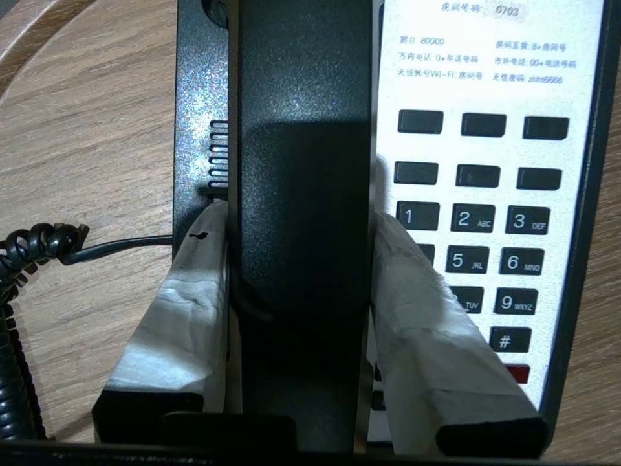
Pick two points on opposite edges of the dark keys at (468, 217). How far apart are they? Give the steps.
Physical span ≈ 1.5 cm
Opposite edges: (452, 217), (493, 219)
Apparent span = √((493 - 452)² + (219 - 217)²) = 41 px
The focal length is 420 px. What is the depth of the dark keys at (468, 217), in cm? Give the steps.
Depth = focal length × physical span / apparent span = 420 × 1.5 / 41 = 15.4 cm
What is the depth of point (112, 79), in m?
0.185
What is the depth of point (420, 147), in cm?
14.2
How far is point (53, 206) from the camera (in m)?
0.185
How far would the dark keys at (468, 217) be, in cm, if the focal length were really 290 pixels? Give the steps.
Depth = focal length × physical span / apparent span = 290 × 1.5 / 41 = 10.6 cm
